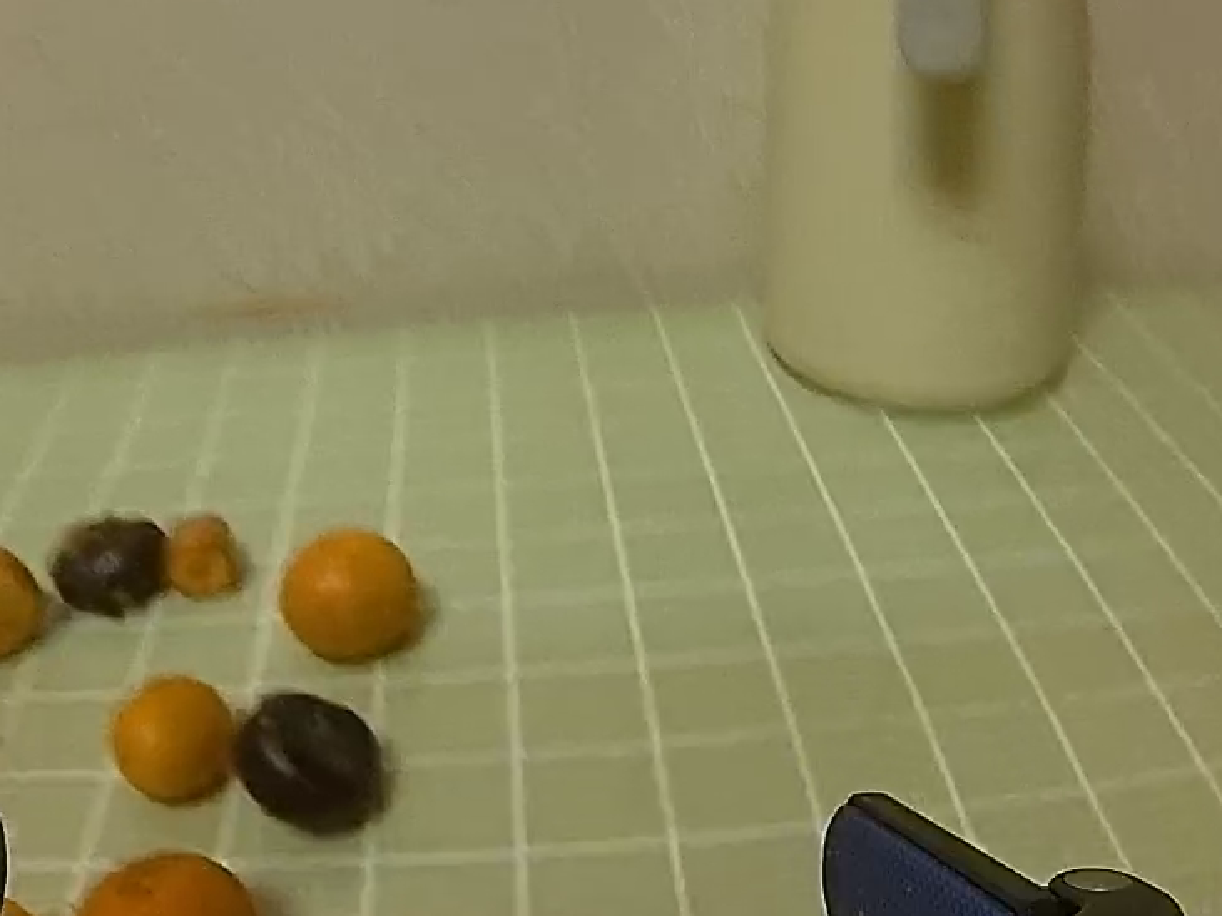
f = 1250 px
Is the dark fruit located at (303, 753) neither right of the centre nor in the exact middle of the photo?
yes
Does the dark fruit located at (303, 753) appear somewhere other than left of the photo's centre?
no
